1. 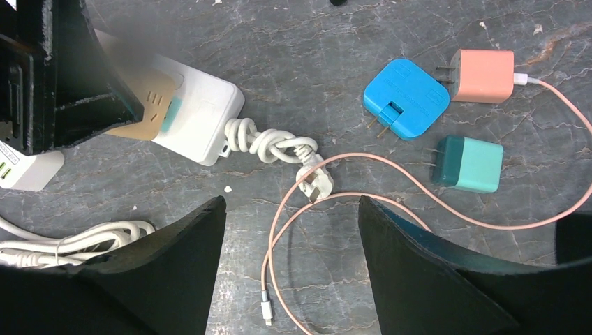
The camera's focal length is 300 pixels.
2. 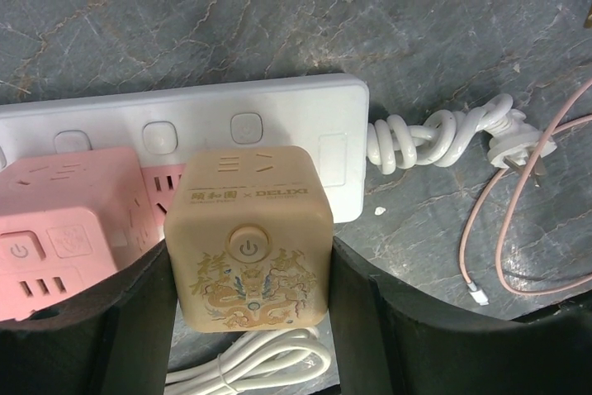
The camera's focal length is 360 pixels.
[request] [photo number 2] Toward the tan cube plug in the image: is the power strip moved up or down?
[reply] down
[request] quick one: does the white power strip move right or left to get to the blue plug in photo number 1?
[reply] right
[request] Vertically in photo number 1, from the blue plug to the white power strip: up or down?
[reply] down
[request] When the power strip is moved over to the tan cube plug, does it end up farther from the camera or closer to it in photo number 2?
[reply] closer
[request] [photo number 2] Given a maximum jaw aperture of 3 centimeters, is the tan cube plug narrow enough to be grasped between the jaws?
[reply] No.
